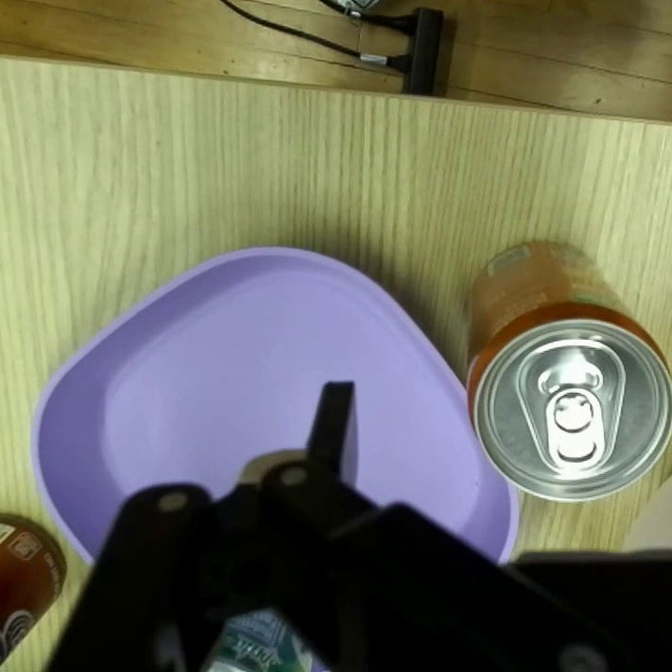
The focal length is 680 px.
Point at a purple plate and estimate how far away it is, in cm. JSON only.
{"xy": [184, 395], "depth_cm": 30.7}
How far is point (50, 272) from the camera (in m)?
0.29
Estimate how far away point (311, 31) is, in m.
0.96
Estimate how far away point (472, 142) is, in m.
0.27
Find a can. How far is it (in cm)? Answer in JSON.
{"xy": [569, 379], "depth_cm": 18.3}
